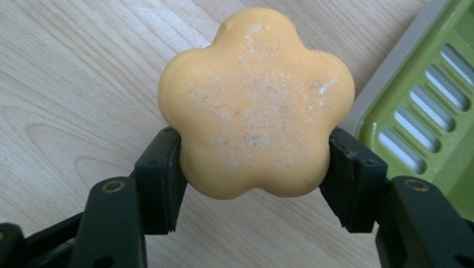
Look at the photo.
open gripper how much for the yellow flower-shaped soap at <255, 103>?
That'd be about 5.8 centimetres.

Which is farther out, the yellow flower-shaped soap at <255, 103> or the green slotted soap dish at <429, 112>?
I think the green slotted soap dish.

